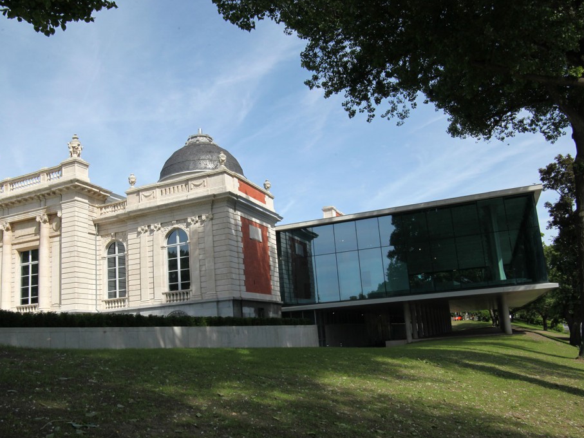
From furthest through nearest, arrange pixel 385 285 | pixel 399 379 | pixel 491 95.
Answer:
pixel 385 285, pixel 491 95, pixel 399 379

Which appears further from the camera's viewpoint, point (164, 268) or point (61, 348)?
point (164, 268)

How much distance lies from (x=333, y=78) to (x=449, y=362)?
11025 mm

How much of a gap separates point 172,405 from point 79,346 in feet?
38.4

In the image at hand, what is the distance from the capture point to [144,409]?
7.82 meters

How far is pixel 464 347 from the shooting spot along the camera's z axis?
26.0 m

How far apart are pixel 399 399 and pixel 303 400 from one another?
229 cm

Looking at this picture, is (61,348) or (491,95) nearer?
(61,348)

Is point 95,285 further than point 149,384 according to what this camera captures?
Yes

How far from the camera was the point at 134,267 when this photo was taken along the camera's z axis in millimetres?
32826

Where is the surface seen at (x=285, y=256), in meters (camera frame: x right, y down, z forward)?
(-0.54, 3.04, 42.56)

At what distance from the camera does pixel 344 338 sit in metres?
46.2

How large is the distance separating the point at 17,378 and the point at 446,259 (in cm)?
3253

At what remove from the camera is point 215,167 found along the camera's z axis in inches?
1435

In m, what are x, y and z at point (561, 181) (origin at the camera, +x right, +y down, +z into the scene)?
(20.56, -2.82, 40.65)

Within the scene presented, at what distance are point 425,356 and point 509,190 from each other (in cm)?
2071

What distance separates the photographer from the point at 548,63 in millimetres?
16295

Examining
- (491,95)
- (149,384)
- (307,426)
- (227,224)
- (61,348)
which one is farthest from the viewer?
(227,224)

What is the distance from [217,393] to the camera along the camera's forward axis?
9494 mm

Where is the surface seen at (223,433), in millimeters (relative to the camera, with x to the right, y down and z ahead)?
(-953, 2956, 7110)

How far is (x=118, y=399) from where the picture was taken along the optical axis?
325 inches

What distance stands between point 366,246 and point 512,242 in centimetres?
1015

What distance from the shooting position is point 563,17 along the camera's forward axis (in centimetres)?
1513
